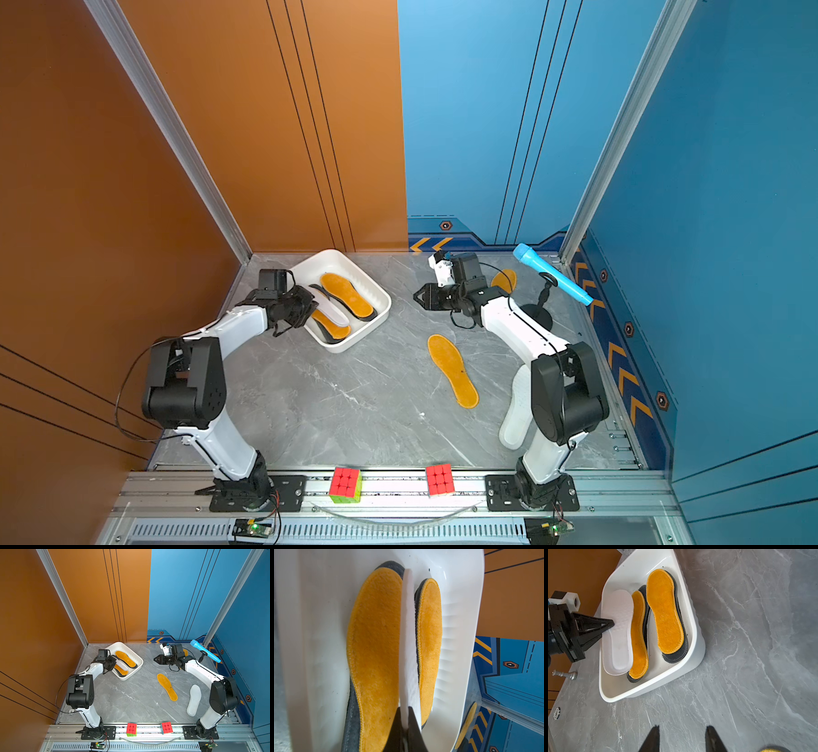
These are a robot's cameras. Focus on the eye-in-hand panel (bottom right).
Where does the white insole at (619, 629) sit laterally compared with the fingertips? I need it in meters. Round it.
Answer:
left by 0.14 m
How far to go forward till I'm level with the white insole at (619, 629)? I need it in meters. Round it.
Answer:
0.26 m
